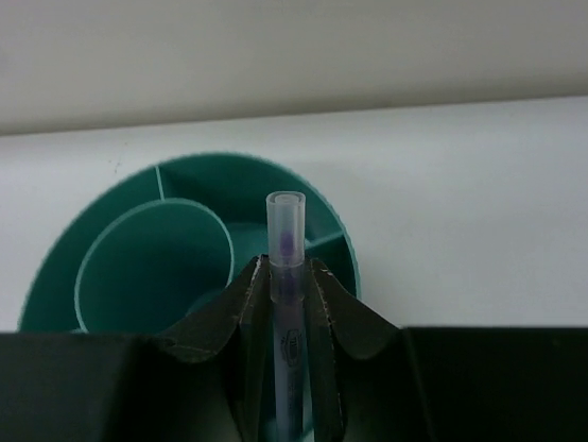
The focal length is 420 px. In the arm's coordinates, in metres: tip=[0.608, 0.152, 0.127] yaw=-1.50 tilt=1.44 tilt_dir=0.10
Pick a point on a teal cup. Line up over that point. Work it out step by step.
Teal cup: pixel (55, 265)
Spot straight below the gripper: (285, 267)
Gap right in the image ≈ -0.118 m
Gap up in the image ≈ 0.021 m
Image right, in the arm's axes = (cos(yaw), sin(yaw)) = (cos(-1.50), sin(-1.50)) = (0.071, -0.997)
Image up, in the arm's axes = (-sin(yaw), cos(yaw)) = (0.997, 0.071)
Move = gap right * image right + gap up * image up = -0.118 * (0.071, -0.997) + 0.021 * (0.997, 0.071) = (0.013, 0.119) m
Target = tip + move = (0.608, 0.152) + (0.013, 0.119) = (0.621, 0.271) m
Distance to move = sqrt(0.013^2 + 0.119^2) = 0.120 m
Lined up to begin with (within 0.02 m)? 0.120 >= 0.02, so no
